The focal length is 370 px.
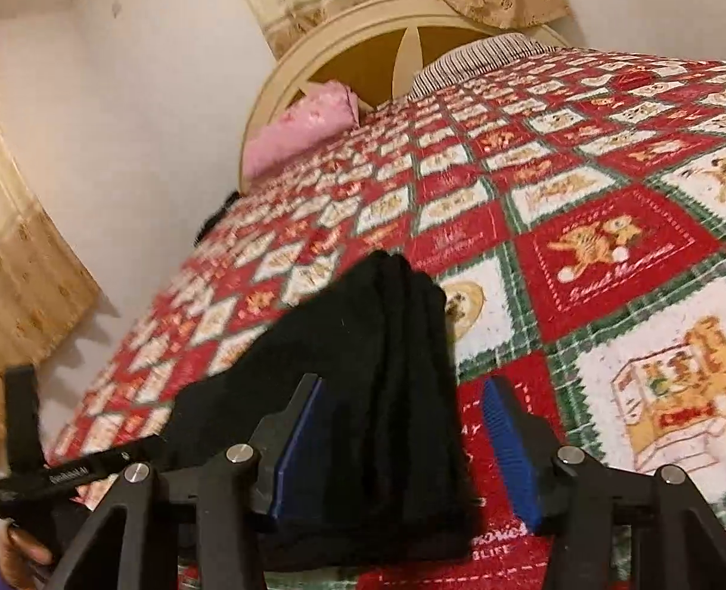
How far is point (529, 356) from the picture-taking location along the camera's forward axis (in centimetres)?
13.8

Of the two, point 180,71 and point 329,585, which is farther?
point 180,71

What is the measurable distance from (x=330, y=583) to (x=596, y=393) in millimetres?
135

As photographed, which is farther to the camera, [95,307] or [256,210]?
[95,307]

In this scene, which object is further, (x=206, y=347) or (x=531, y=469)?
(x=206, y=347)

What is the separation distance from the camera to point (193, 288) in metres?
0.724

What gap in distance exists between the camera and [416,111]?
101.4 cm

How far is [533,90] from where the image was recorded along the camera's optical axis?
2.079 feet

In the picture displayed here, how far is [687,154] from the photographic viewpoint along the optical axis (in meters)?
0.157

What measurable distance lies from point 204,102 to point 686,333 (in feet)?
7.510

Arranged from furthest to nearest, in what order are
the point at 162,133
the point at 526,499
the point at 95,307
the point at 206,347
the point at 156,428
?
the point at 162,133
the point at 95,307
the point at 206,347
the point at 156,428
the point at 526,499

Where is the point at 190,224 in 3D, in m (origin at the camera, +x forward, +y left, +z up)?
(2.238, 1.165, 0.460)

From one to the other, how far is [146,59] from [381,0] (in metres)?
1.462

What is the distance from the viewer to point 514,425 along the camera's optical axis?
0.085m

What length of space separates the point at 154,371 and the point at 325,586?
48.8 centimetres

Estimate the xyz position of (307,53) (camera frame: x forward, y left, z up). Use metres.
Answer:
(1.541, 0.309, 1.199)

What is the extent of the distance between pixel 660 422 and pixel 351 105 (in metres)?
1.628

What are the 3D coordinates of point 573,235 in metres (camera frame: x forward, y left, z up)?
(0.172, -0.112, 0.032)

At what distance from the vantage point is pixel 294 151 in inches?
57.37

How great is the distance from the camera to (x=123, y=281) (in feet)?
5.475

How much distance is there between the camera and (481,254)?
221mm

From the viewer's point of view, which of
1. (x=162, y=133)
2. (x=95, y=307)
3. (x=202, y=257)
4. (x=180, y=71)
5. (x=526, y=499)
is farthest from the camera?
(x=162, y=133)

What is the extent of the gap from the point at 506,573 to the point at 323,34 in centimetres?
196.8
